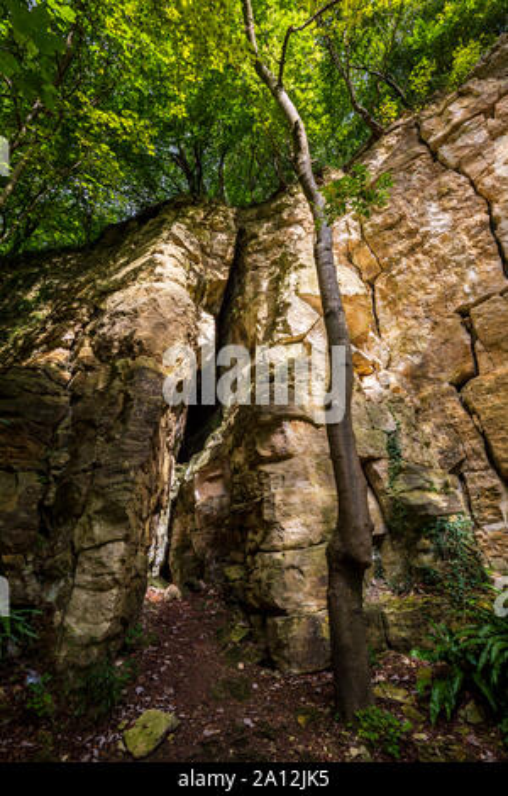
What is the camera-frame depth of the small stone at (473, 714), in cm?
368.1
